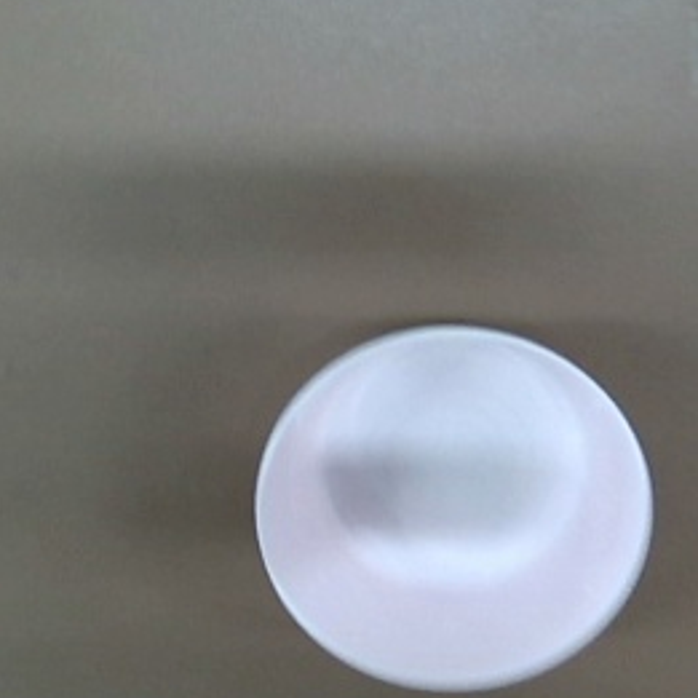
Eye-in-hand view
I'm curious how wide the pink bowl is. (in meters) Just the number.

0.126

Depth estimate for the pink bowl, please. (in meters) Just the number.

0.365

